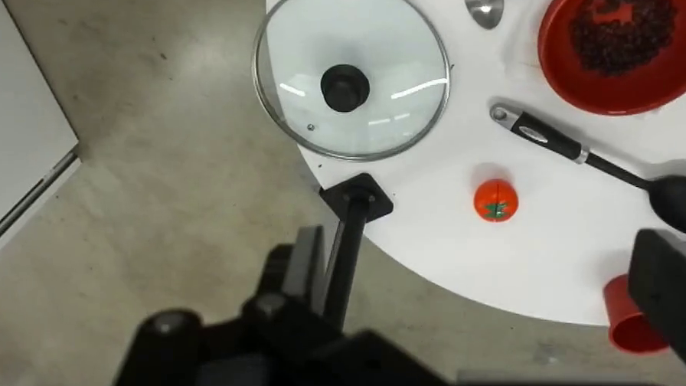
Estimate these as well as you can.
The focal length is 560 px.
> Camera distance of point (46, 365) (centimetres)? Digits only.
263.3
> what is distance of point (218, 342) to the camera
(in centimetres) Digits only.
11.0
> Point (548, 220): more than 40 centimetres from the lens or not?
yep
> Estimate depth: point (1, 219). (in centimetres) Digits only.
156.5
